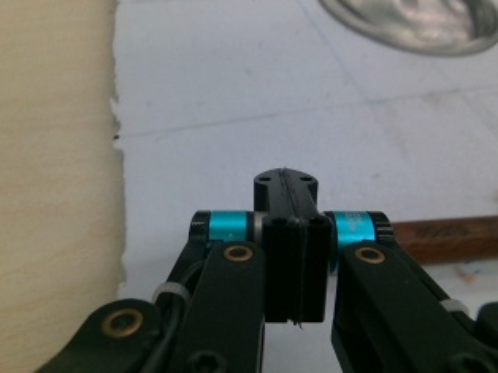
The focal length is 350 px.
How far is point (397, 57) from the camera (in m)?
0.230
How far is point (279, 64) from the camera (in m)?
0.216
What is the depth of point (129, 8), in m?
0.239
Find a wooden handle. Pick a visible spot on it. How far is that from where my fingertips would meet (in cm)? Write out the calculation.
Where the fingertips would meet: pixel (278, 205), depth ≈ 11.4 cm
Wooden handle: pixel (451, 240), depth ≈ 13.8 cm
Forward = object depth − fingertip depth = 13.8 − 11.4 = 2.4 cm
Right of the fingertips ≈ 7.2 cm
Down from the fingertips ≈ 1.6 cm
Distance = √(forward² + right² + down²) = √(2.4² + 7.2² + 1.6²) = 7.8 cm
